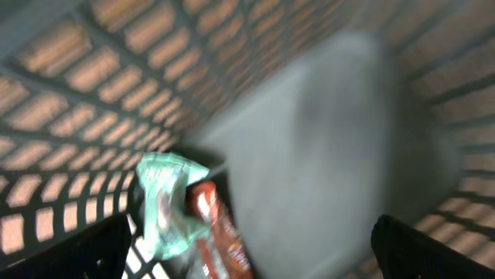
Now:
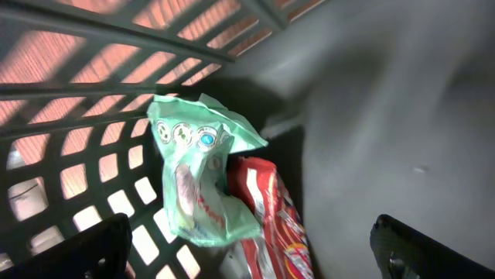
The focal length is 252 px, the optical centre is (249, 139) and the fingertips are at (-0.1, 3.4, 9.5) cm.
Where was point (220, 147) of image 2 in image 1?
[182, 179]
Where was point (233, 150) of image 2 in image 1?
[188, 183]
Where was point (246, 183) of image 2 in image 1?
[198, 203]
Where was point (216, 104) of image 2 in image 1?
[178, 157]
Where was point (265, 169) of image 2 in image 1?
[209, 188]
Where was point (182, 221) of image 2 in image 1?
[160, 231]
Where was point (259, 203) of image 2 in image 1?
[207, 213]
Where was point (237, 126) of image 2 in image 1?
[191, 166]
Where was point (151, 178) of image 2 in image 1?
[132, 214]
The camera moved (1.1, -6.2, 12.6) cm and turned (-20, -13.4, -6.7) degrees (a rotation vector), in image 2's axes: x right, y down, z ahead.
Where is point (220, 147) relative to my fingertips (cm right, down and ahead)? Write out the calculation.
In image 1: (182, 179)
Lens distortion: small
Without the rotation = (182, 179) rotated by (20, 13.4, 6.7) degrees = (244, 86)
Shift in y = 86 - 147 = -61 px
Pixels from centre = 86 - 139 = -53 px
Depth = (focal length * move down - pixels from centre * move ahead) / shift = (252 * (-6.2) - (-53) * 12.6) / (-61) = (-1562.4 - (-667.8)) / (-61) = -894.6 / (-61) = 14.7 cm
Right of the camera = (x - centre x) * depth / focal length = (220 - 249) * 14.7 / 252 = -1.7 cm
Down from the camera = (y - centre y) * depth / focal length = (147 - 139) * 14.7 / 252 = 0.5 cm
Offset = (right, down, depth) - fingertips = (-1.7, 0.5, 14.7) - (-0.1, 3.4, 9.5) = (-1.6, -2.9, 5.2) cm
Between the fingers? no
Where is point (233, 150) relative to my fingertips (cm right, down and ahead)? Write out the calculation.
In image 1: (188, 183)
Lens distortion: small
Without the rotation = (188, 183) rotated by (20, 13.4, 6.7) degrees = (249, 90)
Shift in y = 90 - 150 = -60 px
Pixels from centre = 90 - 139 = -49 px
Depth = (focal length * move down - pixels from centre * move ahead) / shift = (252 * (-6.2) - (-49) * 12.6) / (-60) = (-1562.4 - (-617.4)) / (-60) = -945 / (-60) = 15.8 cm
Right of the camera = (x - centre x) * depth / focal length = (233 - 249) * 15.8 / 252 = -1.0 cm
Down from the camera = (y - centre y) * depth / focal length = (150 - 139) * 15.8 / 252 = 0.7 cm
Offset = (right, down, depth) - fingertips = (-1.0, 0.7, 15.8) - (-0.1, 3.4, 9.5) = (-0.9, -2.7, 6.3) cm
Between the fingers? no
